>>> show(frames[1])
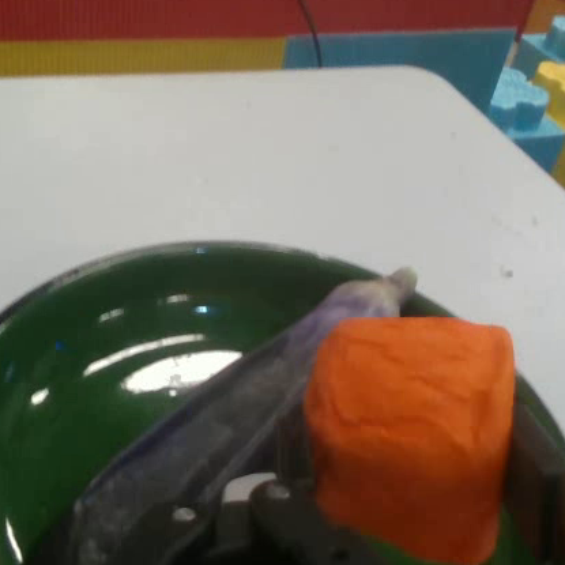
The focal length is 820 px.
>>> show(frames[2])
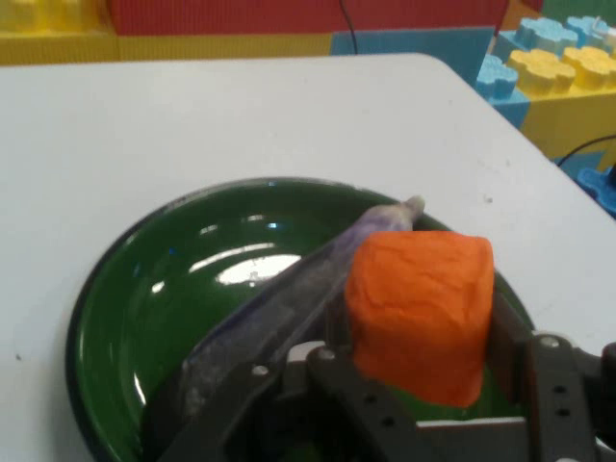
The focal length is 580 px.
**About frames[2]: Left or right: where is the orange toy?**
right

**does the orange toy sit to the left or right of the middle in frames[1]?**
right

